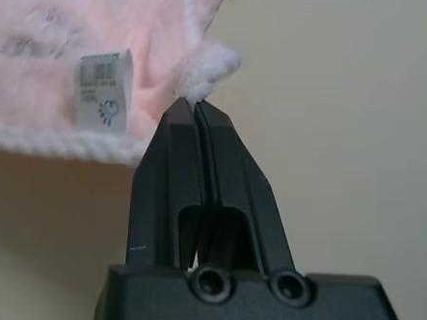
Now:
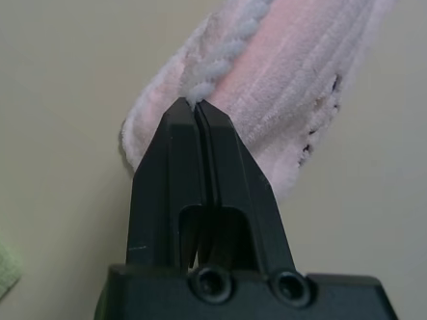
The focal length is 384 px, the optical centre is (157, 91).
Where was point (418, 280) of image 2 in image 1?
hidden
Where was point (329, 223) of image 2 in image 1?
hidden
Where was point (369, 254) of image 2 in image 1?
hidden
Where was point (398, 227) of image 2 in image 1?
hidden
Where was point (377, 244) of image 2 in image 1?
hidden
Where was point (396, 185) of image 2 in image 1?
hidden
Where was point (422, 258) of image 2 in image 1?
hidden
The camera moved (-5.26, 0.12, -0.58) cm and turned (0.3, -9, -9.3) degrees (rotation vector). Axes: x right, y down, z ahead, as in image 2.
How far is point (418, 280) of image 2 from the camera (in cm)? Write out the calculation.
Same point in image 1: hidden, so can't triangulate
Depth by eye ~ 16.5 cm
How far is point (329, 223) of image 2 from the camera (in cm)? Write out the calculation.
Same point in image 1: hidden, so can't triangulate
Depth by eye ~ 18.8 cm
